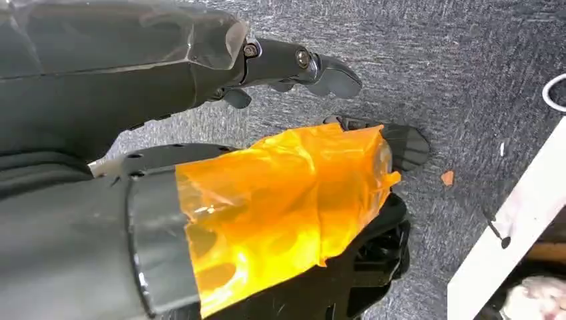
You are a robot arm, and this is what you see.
Prompt: From the camera's point of view, which is nearer: the point at 405,43 or the point at 358,124?
a. the point at 358,124
b. the point at 405,43
Response: b

Prompt: Report the depth value at the point at 524,307.
a. 22 cm
b. 10 cm
c. 102 cm
d. 47 cm
Response: d

Prompt: The point at 502,47 is how far from the camera?
a. 79 cm
b. 123 cm
c. 193 cm
d. 50 cm
Response: d

Prompt: For the log: distance between the point at 137,143 and the point at 368,37?
a. 159 cm
b. 98 cm
Response: b

Prompt: From this vantage point, how far off is the point at 368,37?
a. 62 cm
b. 102 cm
Response: a

Prompt: From where the camera sits, does the point at 137,143 lie nearer than the point at 470,28?
a. No
b. Yes
Response: a

